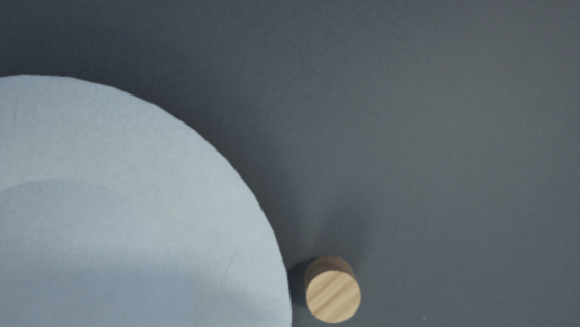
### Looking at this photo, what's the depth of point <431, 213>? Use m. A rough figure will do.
I'd say 0.25 meters.

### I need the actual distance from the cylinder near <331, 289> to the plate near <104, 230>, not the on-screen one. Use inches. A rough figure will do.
The distance is about 4 inches.

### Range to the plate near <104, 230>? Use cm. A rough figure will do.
The depth is 25 centimeters.

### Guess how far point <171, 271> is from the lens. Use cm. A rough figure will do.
25 centimeters, roughly.

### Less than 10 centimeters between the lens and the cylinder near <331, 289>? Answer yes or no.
no

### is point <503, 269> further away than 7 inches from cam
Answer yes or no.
yes

